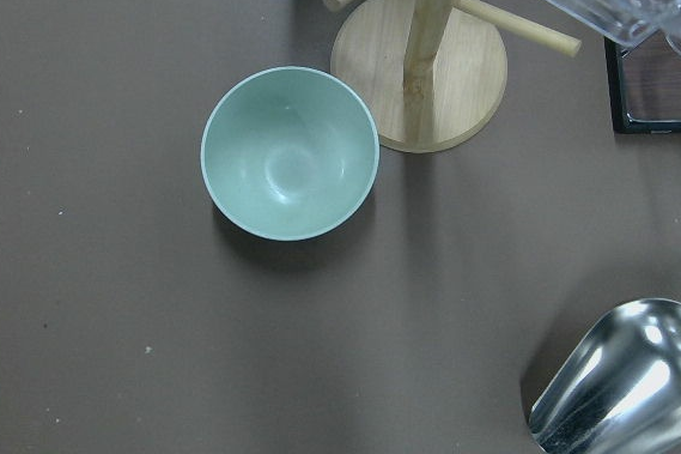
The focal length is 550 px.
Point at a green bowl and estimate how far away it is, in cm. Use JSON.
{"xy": [291, 147], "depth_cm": 47.0}
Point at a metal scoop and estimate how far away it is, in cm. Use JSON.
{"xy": [628, 393], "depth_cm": 40.6}
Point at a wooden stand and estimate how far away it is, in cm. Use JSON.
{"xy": [426, 65], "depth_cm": 44.9}
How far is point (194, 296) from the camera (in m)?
0.457
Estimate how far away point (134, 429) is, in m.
0.436
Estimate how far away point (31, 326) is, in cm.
45.8
